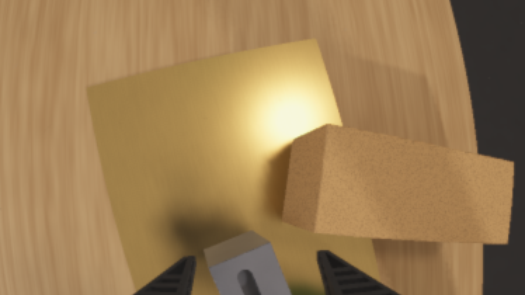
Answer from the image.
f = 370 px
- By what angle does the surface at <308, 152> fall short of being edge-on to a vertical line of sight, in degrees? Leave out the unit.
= 0
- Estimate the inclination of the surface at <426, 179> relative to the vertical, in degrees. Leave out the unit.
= 90
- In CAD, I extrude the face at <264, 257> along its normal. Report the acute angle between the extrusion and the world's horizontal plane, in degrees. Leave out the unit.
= 90
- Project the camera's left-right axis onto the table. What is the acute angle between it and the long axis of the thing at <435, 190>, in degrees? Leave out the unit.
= 8
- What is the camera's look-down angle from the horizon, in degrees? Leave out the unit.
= 77
